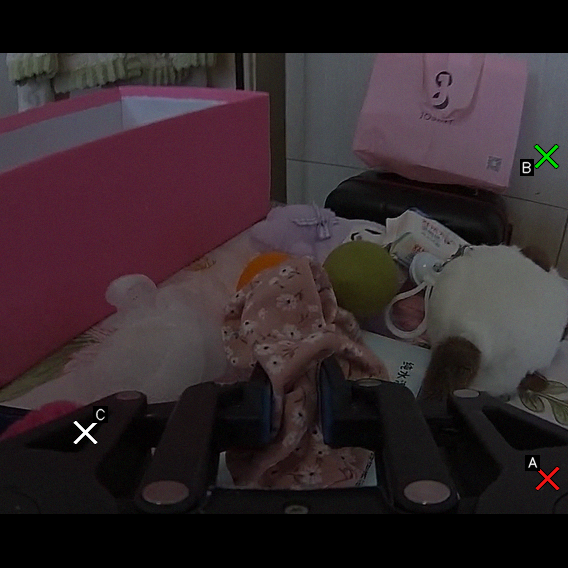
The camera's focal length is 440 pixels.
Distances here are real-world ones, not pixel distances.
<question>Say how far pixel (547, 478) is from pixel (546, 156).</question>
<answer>94.5 centimeters.</answer>
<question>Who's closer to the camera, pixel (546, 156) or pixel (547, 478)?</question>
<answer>Pixel (547, 478).</answer>
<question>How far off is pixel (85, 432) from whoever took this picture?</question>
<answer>7.6 centimeters.</answer>
